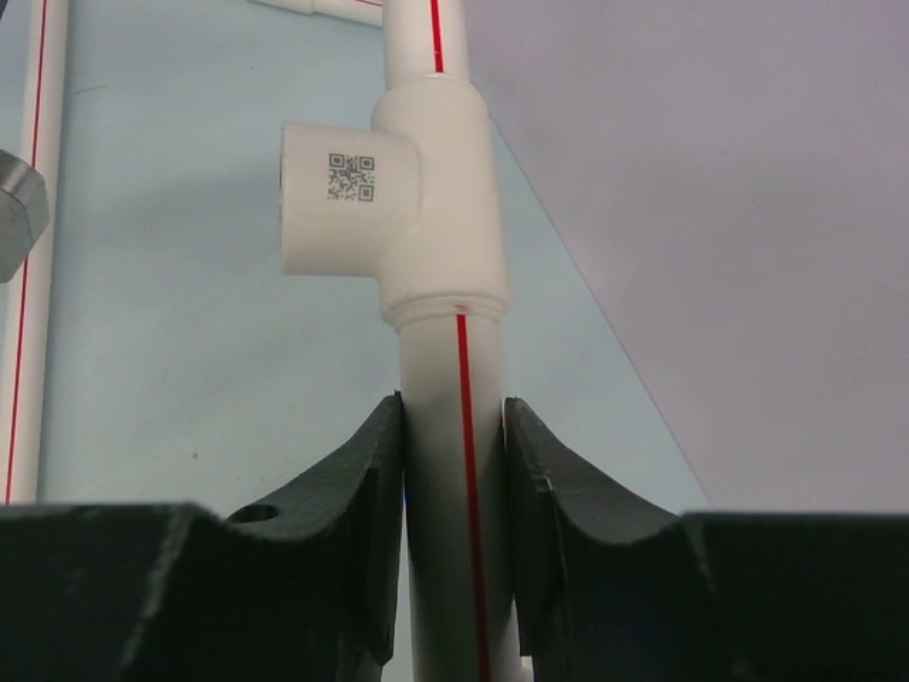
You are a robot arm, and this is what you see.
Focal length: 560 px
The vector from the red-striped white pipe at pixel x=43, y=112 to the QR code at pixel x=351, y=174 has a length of 49.7 centimeters.
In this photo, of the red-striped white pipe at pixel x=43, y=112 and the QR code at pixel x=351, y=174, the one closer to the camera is the QR code.
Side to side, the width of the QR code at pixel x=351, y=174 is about 1.1 centimeters.
